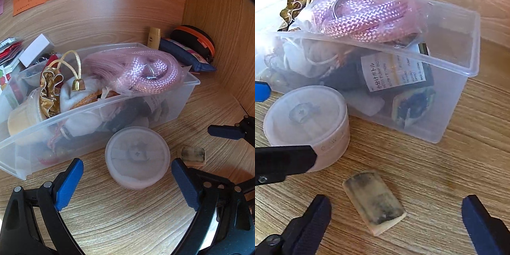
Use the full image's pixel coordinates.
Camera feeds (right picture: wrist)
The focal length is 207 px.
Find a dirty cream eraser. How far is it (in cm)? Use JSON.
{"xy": [374, 201], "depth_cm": 12.0}
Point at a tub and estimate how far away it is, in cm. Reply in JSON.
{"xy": [308, 123], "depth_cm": 13.1}
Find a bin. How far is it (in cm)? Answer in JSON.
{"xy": [451, 64], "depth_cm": 10.4}
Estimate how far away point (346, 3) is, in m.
0.096
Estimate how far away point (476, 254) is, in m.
0.113
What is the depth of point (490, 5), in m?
0.263
